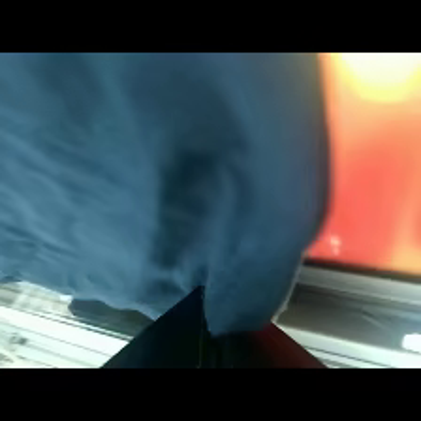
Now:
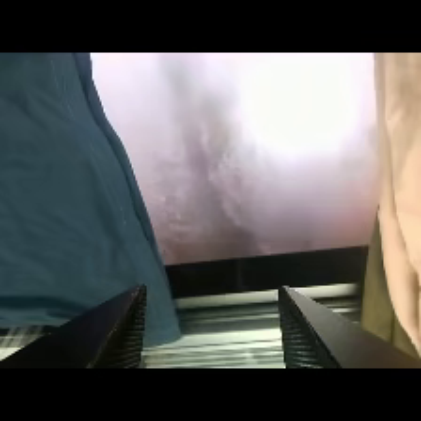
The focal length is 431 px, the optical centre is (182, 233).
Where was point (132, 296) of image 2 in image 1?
on the gripper
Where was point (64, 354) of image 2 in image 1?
on the gripper
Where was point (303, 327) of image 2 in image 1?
on the gripper
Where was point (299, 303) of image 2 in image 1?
on the gripper
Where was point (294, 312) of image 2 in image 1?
on the gripper
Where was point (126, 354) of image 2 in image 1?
on the gripper
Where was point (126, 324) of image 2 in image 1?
on the gripper
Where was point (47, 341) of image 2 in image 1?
on the gripper
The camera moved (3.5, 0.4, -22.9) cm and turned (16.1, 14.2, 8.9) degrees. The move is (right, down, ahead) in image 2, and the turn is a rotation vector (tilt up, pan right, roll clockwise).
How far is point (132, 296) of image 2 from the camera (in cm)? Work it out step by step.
Same point in image 1: it moves with the camera, so can't triangulate
Depth ≈ 15.0 cm
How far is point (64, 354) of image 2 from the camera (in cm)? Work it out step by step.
Same point in image 1: it moves with the camera, so can't triangulate
Depth ≈ 10.4 cm
